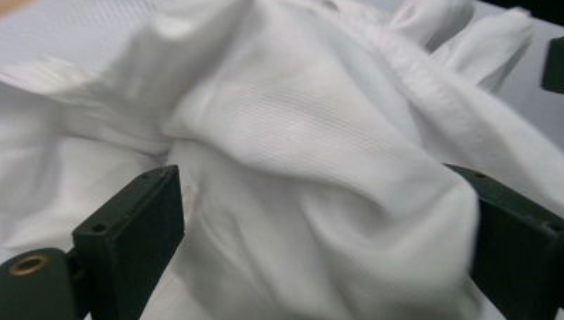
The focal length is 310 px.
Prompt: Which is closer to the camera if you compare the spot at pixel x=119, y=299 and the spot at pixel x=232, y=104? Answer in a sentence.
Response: Out of the spot at pixel x=119, y=299 and the spot at pixel x=232, y=104, closest to the camera is the spot at pixel x=119, y=299.

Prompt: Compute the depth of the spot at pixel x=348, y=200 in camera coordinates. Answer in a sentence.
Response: The spot at pixel x=348, y=200 is at a depth of 3.4 inches.

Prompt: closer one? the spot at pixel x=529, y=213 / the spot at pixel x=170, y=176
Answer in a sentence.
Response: Between the spot at pixel x=529, y=213 and the spot at pixel x=170, y=176, the one closer to the camera is the spot at pixel x=529, y=213.

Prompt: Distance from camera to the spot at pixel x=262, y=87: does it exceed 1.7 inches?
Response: Yes

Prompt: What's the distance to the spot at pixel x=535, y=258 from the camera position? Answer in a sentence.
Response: From the viewpoint of this photo, the spot at pixel x=535, y=258 is 2.6 inches away.

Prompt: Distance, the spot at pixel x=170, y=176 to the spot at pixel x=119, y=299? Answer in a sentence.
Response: The estimated distance from the spot at pixel x=119, y=299 to the spot at pixel x=170, y=176 is 1.5 inches.

